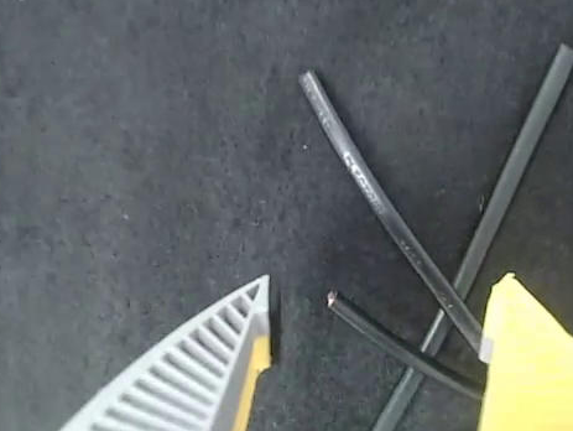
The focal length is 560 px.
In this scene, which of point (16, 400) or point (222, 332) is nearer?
point (222, 332)

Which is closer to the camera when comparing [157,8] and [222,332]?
[222,332]

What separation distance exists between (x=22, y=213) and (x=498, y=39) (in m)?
0.12

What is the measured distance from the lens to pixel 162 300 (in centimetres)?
14.7

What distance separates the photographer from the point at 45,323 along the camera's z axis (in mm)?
150

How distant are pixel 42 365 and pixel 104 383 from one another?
1.7 cm

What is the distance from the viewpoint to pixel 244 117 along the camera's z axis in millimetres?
137

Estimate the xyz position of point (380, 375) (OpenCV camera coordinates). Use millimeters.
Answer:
(24, 42, 146)

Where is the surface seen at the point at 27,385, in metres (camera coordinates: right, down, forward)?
(-0.069, 0.045, 0.154)

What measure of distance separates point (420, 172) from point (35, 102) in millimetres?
96

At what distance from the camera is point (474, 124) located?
5.27 inches

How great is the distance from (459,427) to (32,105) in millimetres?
136

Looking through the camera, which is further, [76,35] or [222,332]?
[76,35]

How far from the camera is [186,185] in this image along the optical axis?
0.14 m

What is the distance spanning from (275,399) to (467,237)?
0.07 meters

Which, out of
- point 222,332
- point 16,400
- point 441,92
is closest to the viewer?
point 222,332

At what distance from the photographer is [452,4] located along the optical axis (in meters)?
0.13

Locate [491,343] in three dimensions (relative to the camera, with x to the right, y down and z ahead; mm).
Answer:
(38, 24, 105)

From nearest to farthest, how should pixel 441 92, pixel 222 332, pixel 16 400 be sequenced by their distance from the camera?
pixel 222 332 < pixel 441 92 < pixel 16 400

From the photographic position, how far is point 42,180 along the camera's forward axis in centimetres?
14.4

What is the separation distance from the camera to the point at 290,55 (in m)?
0.13

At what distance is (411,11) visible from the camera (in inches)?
5.14

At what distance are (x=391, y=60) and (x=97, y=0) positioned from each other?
0.235 feet
